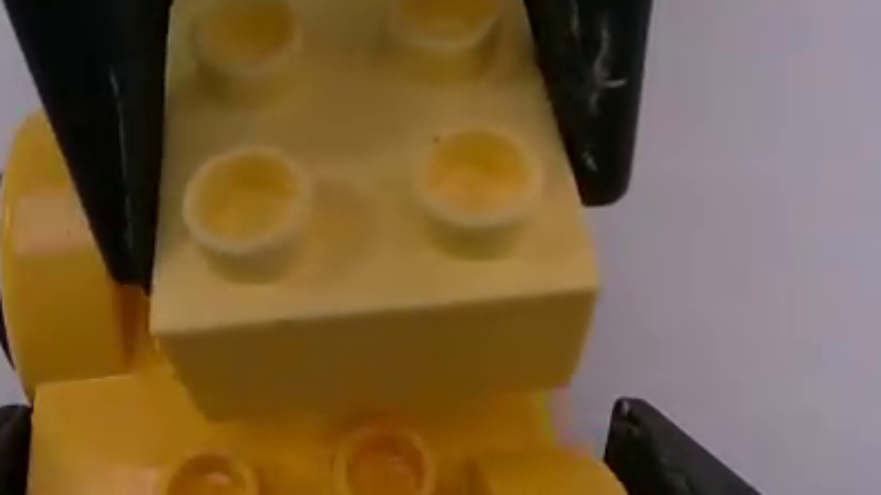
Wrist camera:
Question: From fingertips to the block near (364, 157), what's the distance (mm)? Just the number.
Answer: 40

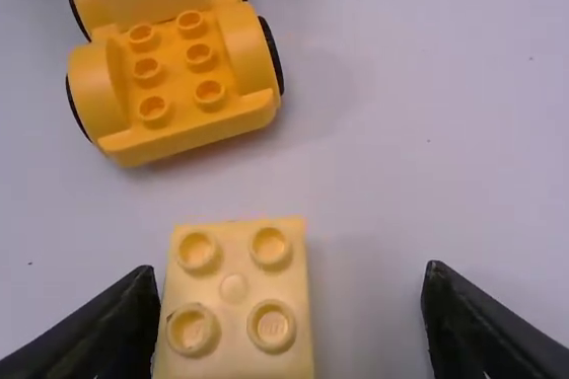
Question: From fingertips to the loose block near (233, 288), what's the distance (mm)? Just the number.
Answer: 17

